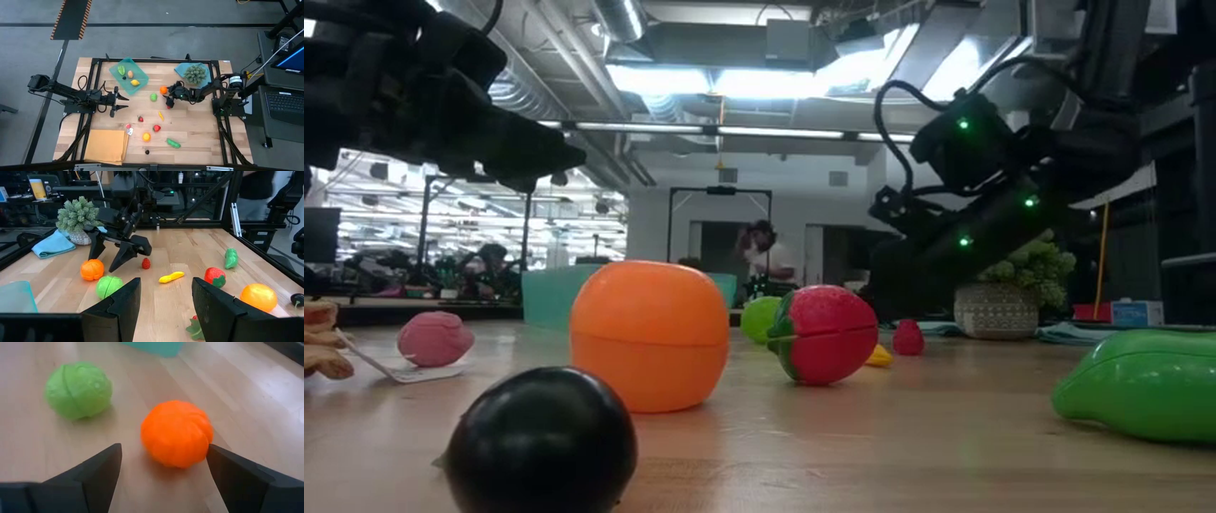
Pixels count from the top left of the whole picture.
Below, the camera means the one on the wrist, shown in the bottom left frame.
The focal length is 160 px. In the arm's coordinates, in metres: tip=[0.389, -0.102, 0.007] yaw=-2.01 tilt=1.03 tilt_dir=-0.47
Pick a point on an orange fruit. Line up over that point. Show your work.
Orange fruit: pixel (176, 433)
Where the gripper would land: (166, 452)
Gap right in the image ≈ 0.005 m
Gap up in the image ≈ 0.003 m
Image right, in the arm's axes = (cos(yaw), sin(yaw)) = (cos(-2.01), sin(-2.01)) = (-0.425, -0.905)
Image up, in the arm's axes = (-sin(yaw), cos(yaw)) = (0.905, -0.425)
Move = gap right × image right + gap up × image up = 0.005 × (-0.425, -0.905) + 0.003 × (0.905, -0.425) = (0.001, -0.006) m
Goal = tip + move = (0.389, -0.102) + (0.001, -0.006) = (0.390, -0.108) m
Distance to move = √(0.001² + (-0.006)²) = 0.006 m
Lined up already (within 0.02 m)? 0.006 < 0.02, so yes
